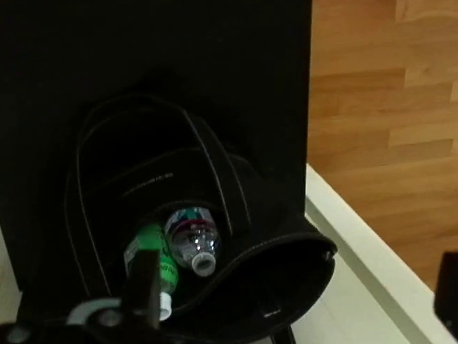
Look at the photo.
Camera-to-bottle seen at (190, 228) range, in cm? It's about 64.6 centimetres away.
Across, is the bottle seen at (190, 228) bigger than 20 centimetres? no
How far away does the bag sit from the point where this was shot, in cm? Estimated at 81.6 centimetres.
